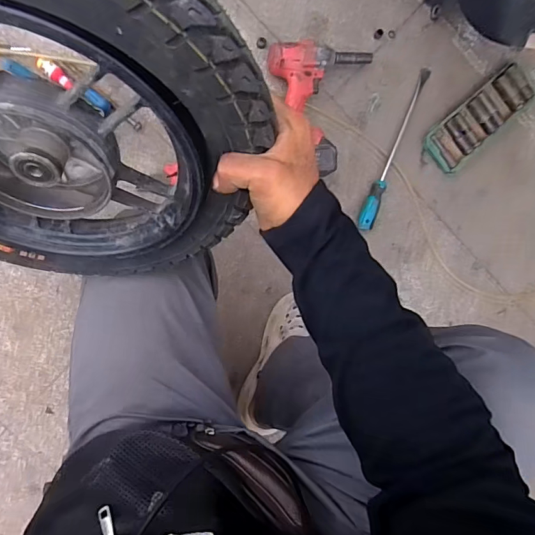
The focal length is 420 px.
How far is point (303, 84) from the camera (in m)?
0.786
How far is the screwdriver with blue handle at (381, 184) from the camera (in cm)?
86.6
